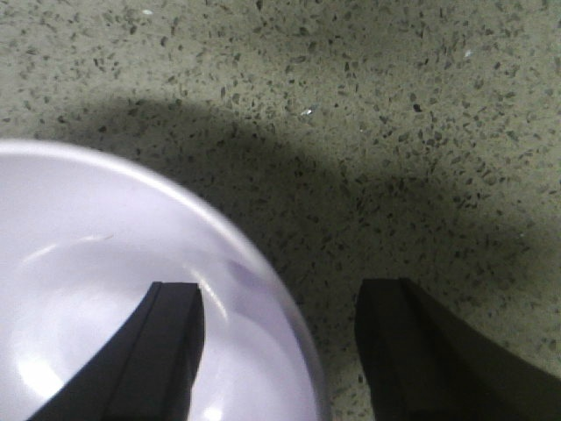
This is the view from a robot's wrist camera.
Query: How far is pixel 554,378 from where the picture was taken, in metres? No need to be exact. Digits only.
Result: 0.07
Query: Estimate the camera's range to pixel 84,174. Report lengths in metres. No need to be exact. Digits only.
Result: 0.10
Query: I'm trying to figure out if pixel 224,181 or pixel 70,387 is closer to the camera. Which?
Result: pixel 70,387
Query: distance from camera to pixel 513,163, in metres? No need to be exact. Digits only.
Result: 0.15
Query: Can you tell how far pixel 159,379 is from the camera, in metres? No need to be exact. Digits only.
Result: 0.08
